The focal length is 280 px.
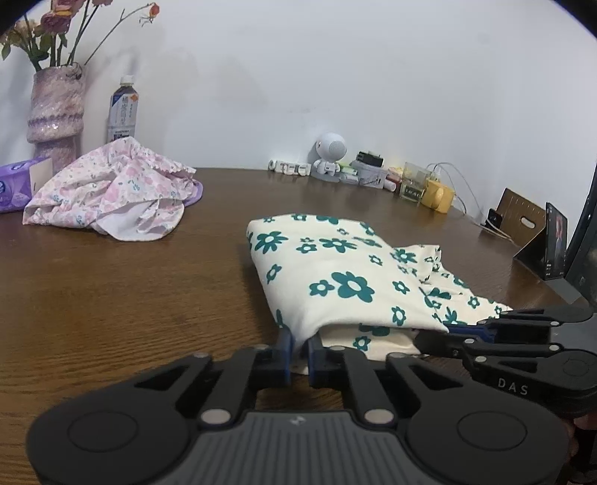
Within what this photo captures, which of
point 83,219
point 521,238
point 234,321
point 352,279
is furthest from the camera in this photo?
point 521,238

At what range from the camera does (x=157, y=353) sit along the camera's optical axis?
0.523ft

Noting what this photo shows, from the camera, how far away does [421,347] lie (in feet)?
0.627

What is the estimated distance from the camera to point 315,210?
477mm

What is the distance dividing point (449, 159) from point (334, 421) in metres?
1.247

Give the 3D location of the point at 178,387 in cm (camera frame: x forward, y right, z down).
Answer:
(7.0, -3.5, 3.4)

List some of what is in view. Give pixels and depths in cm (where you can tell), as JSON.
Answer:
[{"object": "vase", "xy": [56, 112]}, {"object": "brown table", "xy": [131, 299], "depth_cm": 19.4}, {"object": "crumpled pink garment", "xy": [112, 194], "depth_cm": 25.5}]

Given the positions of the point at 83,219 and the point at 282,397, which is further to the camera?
the point at 83,219

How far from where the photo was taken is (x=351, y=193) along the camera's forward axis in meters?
0.656

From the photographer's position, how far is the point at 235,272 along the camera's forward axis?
260 millimetres

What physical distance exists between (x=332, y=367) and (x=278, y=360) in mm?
21

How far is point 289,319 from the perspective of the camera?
0.164m

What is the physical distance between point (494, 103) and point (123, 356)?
1.620 meters

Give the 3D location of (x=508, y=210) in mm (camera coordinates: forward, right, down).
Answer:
(1101, 1059, -311)

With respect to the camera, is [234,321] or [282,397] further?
[234,321]

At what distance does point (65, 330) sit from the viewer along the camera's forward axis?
14.5 centimetres

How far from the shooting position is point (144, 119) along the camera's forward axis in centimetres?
48.5

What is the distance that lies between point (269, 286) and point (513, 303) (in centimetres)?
38.9
